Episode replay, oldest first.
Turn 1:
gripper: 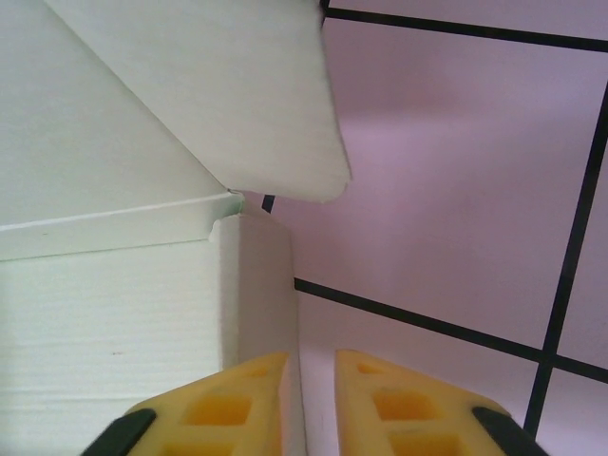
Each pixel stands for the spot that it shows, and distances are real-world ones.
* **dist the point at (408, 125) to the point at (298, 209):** 4.8 cm
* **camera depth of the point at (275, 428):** 6.5 cm
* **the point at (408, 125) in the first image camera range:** 12.9 cm
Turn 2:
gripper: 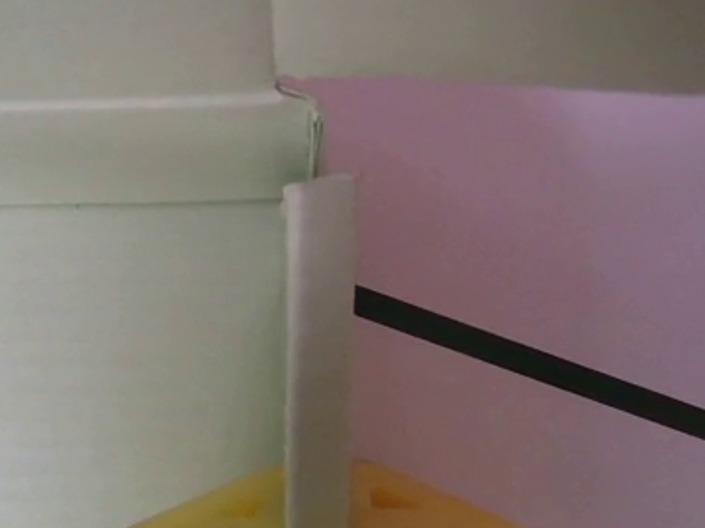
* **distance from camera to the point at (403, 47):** 10.7 cm
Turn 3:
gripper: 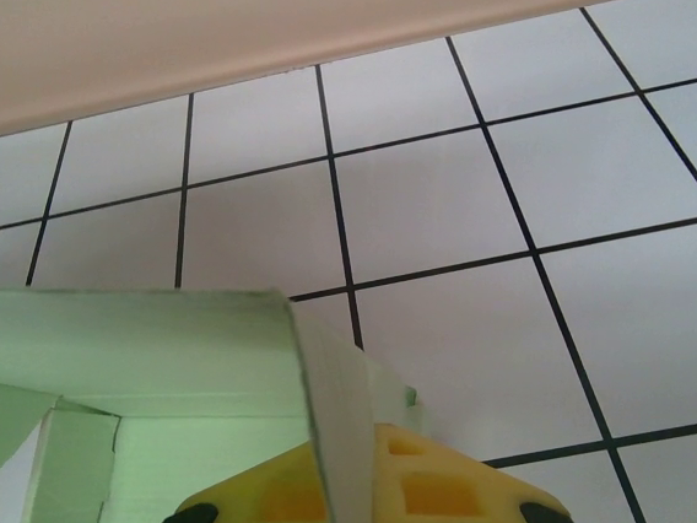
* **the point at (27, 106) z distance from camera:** 40.3 cm
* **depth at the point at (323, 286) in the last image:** 26.7 cm
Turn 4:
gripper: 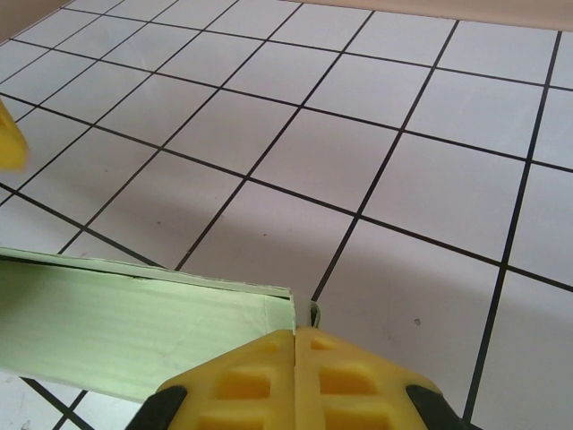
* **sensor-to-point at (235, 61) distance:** 41.1 cm
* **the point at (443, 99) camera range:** 32.4 cm
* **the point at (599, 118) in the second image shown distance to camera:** 10.5 cm
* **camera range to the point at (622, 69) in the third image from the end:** 10.7 cm
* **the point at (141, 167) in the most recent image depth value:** 32.7 cm
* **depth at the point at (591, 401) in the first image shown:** 11.0 cm
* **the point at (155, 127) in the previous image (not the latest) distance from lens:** 36.4 cm
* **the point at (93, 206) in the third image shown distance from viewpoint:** 33.0 cm
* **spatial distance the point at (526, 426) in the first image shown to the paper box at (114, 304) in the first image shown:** 15.5 cm
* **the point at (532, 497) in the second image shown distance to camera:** 10.5 cm
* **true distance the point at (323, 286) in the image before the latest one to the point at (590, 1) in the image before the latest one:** 29.9 cm
